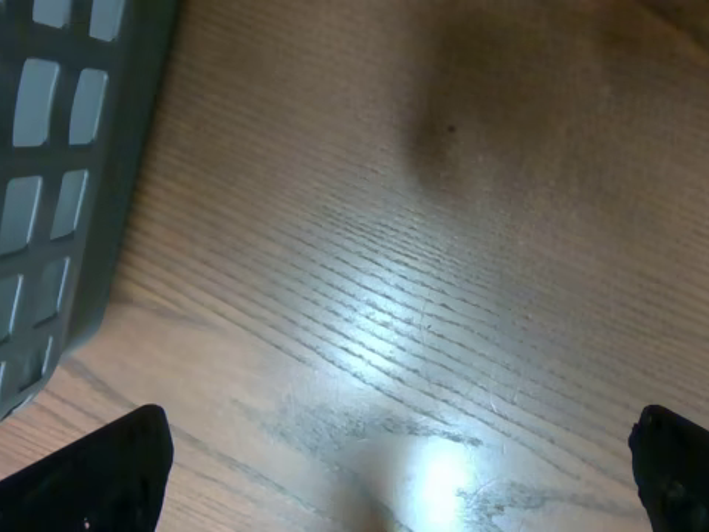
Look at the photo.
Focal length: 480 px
The real-world distance between pixel (253, 405) and pixel (307, 470) is approximately 0.044 metres.
Of pixel (439, 138) and pixel (253, 405), the more remote from the camera is pixel (253, 405).
Looking through the camera, pixel (436, 45) is about 0.187 metres away.
